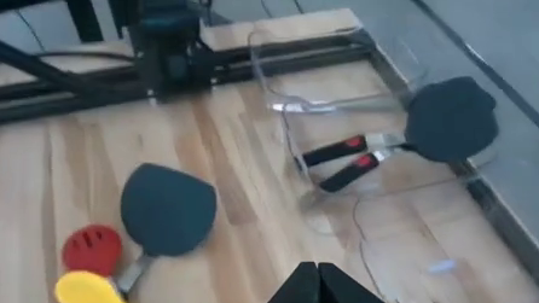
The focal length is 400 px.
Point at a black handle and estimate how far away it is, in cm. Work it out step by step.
Position in the image: (348, 147)
Edges: (305, 161), (365, 142)
Size in the image = sqrt((365 - 305)**2 + (161 - 142)**2) = 63 px
Actual size ~ 8.8 cm
Distance = focal length * actual size / size in the image = 400 * 8.8 / 63 = 55.9 cm
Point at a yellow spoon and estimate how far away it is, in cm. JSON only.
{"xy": [85, 293], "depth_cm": 41.6}
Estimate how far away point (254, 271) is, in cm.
50.2
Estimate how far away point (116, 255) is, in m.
0.475
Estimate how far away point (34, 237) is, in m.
0.507
